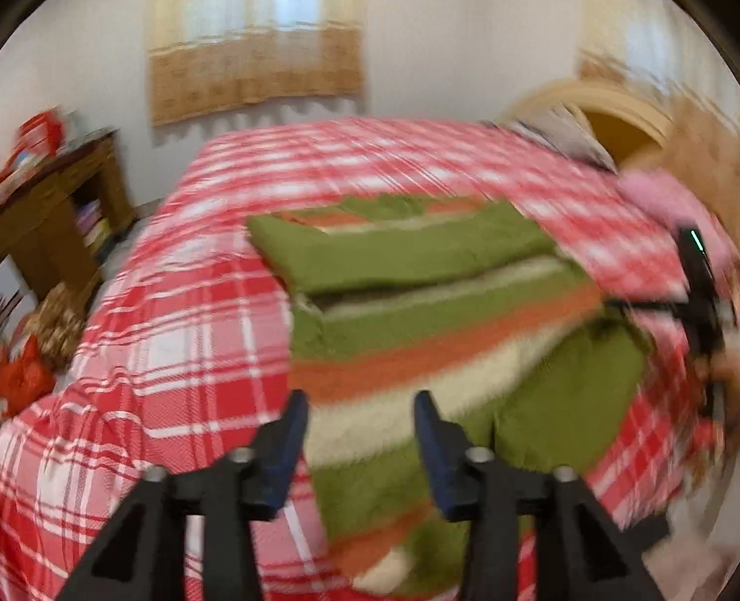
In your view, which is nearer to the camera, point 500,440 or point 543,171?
point 500,440

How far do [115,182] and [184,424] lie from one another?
214.1cm

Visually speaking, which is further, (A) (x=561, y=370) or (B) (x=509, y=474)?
(A) (x=561, y=370)

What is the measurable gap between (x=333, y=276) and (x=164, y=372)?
16.8 cm

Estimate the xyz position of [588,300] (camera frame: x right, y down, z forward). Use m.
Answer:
(0.272, -0.005, 0.301)

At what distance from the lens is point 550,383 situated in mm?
212

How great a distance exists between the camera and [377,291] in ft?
0.909

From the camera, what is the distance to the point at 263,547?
12.3 centimetres

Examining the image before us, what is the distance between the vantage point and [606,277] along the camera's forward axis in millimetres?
353

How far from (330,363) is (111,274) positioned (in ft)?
5.653

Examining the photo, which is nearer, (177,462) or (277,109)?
(177,462)

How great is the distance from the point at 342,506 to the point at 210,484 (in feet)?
0.378

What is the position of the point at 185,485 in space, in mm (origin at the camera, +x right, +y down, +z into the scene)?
(-49, 49, 58)

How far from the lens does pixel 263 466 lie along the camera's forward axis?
2.68 inches

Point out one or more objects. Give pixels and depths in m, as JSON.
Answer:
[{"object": "knitted sweater", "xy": [416, 330], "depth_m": 0.249}, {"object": "red plaid bed", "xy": [180, 330], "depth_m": 0.231}]

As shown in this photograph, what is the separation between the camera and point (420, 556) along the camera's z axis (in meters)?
0.120

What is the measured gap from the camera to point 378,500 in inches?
5.82

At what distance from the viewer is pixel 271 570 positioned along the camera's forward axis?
114 millimetres
